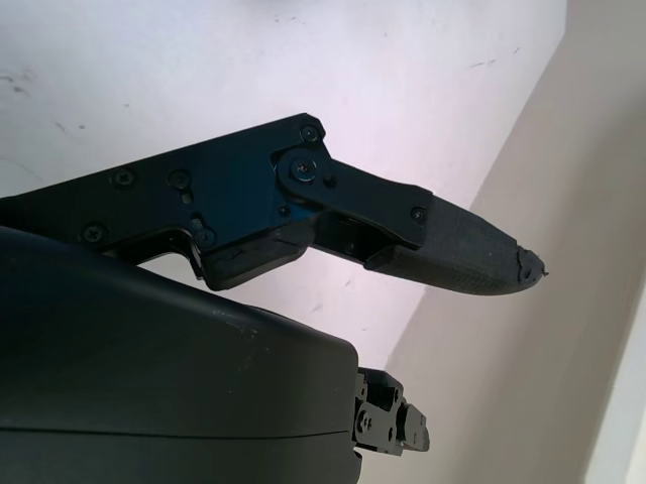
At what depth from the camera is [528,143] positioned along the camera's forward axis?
599 mm

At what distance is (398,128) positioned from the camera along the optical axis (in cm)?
38.3

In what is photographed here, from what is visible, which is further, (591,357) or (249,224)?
(591,357)

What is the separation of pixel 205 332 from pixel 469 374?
0.510m

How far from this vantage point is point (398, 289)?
481 mm

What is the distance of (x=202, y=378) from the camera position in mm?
63

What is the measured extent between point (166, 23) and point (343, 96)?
0.148 metres

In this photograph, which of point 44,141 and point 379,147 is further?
point 379,147

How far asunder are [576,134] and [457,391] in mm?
413

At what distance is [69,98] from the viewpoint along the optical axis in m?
0.178

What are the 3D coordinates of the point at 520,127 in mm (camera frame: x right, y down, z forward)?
(293, -180, 612)

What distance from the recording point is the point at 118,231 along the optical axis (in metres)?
0.069

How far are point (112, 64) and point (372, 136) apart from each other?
0.221 metres

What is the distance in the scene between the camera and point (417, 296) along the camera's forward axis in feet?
1.737

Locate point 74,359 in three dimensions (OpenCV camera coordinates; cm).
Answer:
(-3.4, 1.5, 5.1)

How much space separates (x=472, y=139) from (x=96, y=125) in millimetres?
449

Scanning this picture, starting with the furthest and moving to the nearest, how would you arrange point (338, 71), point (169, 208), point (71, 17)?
point (338, 71), point (71, 17), point (169, 208)

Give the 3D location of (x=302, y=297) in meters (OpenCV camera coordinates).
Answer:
(-0.025, 0.048, 0.347)

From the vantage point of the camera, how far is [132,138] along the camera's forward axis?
0.202 m

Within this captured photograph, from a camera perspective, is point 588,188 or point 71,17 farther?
point 588,188

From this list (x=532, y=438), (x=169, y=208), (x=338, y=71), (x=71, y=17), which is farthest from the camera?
(x=532, y=438)

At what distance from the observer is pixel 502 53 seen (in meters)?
0.514

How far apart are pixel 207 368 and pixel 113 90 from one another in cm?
18.0
